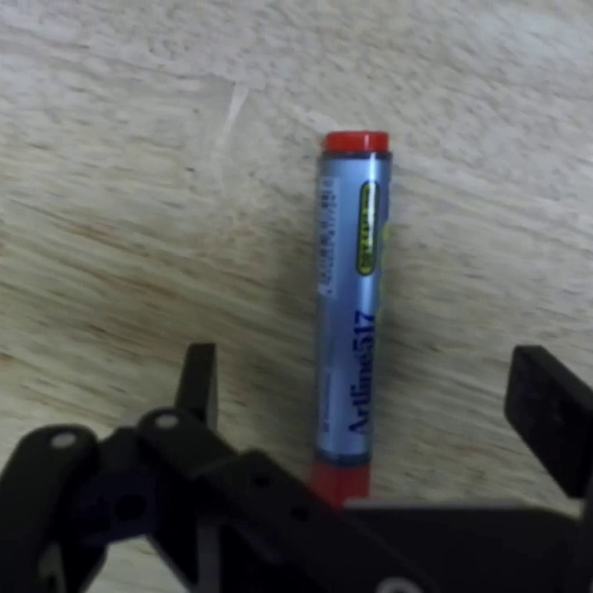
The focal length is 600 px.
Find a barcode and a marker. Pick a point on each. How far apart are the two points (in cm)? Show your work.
Barcode: pixel (327, 203), depth ≈ 16.2 cm
Marker: pixel (356, 157), depth ≈ 15.6 cm
Gap across the image ≈ 1.3 cm
Depth gap = 16.2 − 15.6 = 0.6 cm
Straight-line distance = √(gap across the image² + depth gap²) = √(1.3² + 0.6²) = 1.4 cm
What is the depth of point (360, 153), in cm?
15.6
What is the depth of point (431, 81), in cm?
16.8
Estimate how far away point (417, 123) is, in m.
0.170
